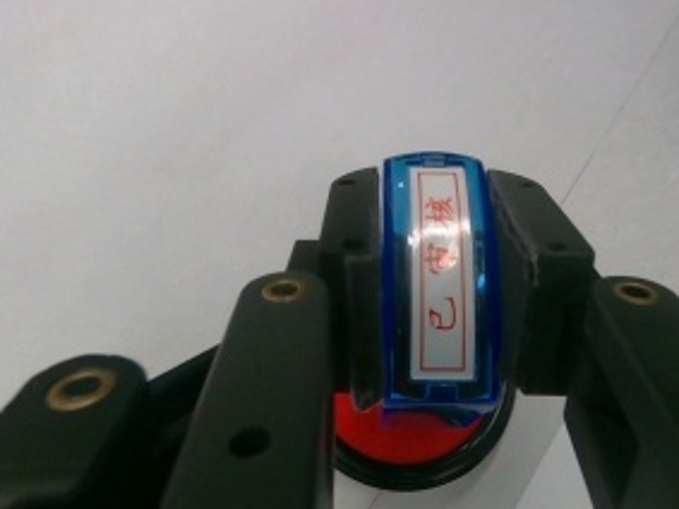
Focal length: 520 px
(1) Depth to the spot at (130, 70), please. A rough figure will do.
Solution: 9 inches.
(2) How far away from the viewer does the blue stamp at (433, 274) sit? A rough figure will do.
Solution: 4 inches.
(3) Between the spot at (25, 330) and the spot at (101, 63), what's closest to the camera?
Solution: The spot at (25, 330).
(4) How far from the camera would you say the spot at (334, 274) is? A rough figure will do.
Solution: 3 inches.
